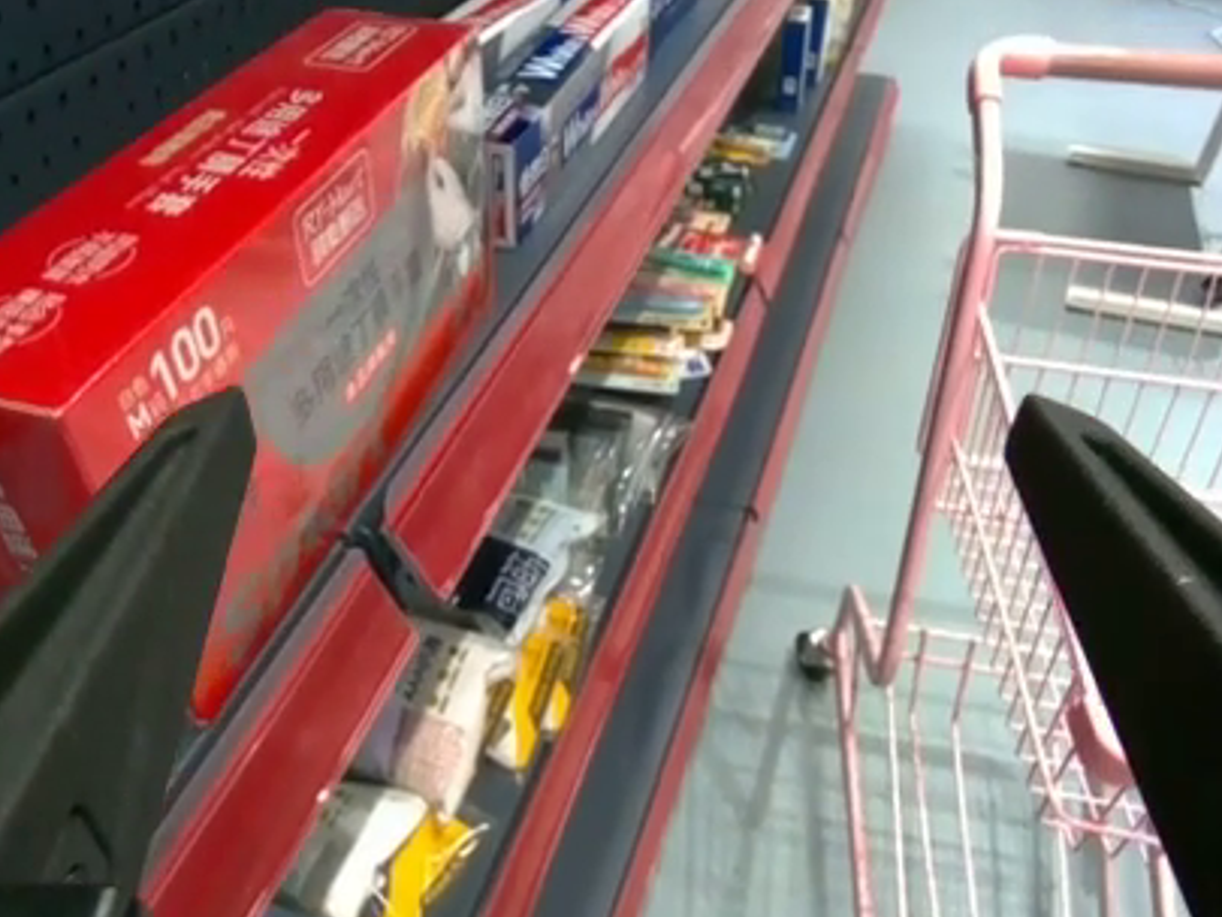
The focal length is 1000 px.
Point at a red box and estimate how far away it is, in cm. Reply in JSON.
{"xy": [257, 257], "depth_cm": 25.8}
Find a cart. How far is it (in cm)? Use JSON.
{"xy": [1051, 849], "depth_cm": 119.5}
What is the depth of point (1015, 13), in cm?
285.6
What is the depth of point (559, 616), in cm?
74.9
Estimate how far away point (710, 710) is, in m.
1.31
